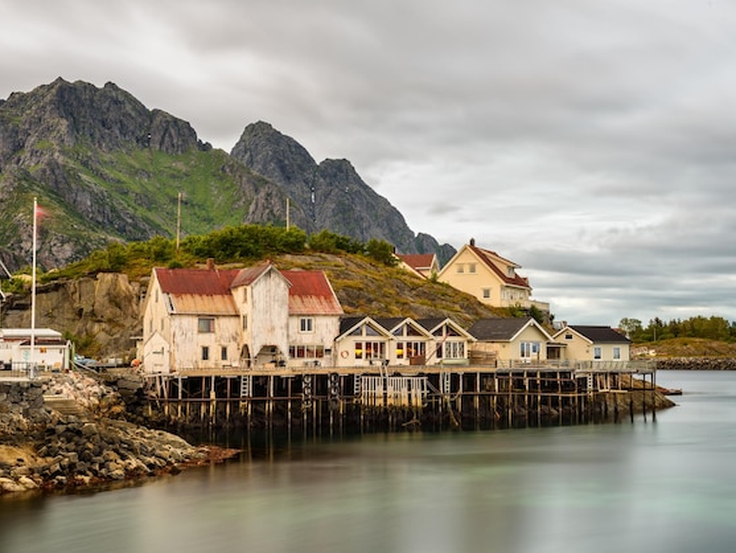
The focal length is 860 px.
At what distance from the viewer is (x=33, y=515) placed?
106 feet

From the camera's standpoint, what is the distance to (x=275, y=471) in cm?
4316

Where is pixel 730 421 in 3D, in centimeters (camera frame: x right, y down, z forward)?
(3038, 1215, 7175)

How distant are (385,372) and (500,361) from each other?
11.2m

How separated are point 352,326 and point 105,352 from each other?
2622 cm

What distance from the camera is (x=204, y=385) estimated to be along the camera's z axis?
59.0 m

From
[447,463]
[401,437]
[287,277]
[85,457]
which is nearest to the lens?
[85,457]

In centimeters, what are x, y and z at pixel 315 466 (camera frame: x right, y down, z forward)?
(-277, 995, 4517)

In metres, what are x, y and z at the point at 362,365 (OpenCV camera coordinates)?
(-0.40, 6.75, 65.07)

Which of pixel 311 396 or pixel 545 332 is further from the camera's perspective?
pixel 545 332

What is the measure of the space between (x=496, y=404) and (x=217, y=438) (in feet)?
79.3

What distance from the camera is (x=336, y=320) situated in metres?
65.8

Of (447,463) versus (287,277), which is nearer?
(447,463)

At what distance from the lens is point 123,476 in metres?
38.8

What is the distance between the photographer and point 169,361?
2430 inches

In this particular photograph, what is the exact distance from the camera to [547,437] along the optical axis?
58607mm

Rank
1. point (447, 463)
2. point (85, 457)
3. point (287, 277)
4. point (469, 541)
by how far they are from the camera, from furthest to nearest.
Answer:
point (287, 277) > point (447, 463) > point (85, 457) > point (469, 541)

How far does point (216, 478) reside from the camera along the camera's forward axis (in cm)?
4042

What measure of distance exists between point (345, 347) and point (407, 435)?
10.5 m

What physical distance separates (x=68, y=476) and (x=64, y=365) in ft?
83.1

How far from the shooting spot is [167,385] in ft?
197

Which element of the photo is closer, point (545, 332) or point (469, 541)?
point (469, 541)

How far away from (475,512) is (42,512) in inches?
671
